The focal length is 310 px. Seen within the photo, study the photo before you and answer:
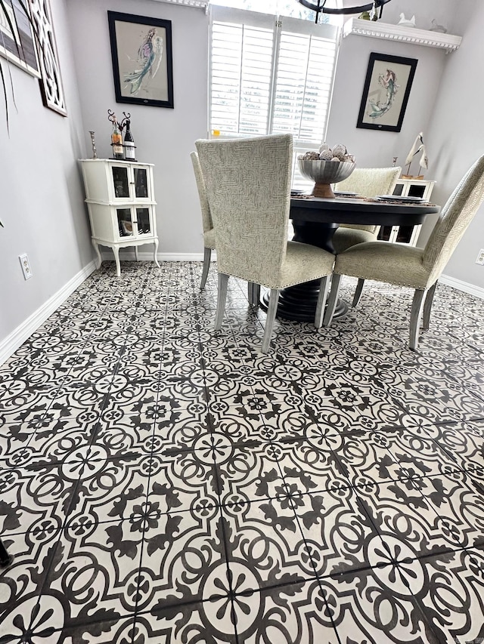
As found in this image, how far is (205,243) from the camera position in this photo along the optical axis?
7.63ft

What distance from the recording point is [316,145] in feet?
11.0

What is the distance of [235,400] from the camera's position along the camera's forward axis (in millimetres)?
1369

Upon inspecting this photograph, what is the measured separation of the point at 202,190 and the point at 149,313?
37.7 inches

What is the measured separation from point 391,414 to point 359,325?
3.00 ft

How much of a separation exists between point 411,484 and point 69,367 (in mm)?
1537

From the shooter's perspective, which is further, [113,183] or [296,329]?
[113,183]

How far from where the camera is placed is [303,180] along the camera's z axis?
343 centimetres

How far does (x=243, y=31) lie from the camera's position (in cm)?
284

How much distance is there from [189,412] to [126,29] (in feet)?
10.8

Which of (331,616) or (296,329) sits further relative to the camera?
(296,329)

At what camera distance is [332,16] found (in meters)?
3.03

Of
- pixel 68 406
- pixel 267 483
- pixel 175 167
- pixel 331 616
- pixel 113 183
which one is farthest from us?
pixel 175 167

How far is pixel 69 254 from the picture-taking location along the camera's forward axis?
246 centimetres

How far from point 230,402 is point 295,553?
0.63 m

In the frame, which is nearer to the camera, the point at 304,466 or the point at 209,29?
the point at 304,466

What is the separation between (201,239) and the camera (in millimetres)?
3496

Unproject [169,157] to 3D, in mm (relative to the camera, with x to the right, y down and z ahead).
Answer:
(-738, -1667, 3119)

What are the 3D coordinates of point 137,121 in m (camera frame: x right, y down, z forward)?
(-1.00, -1.91, 2.95)

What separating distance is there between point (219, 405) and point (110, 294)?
1597 mm

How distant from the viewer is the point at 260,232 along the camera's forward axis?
4.91ft

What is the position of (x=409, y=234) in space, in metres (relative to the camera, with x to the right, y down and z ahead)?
(1.90, -0.99, 3.50)

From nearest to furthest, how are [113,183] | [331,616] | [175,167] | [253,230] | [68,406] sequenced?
[331,616] < [68,406] < [253,230] < [113,183] < [175,167]
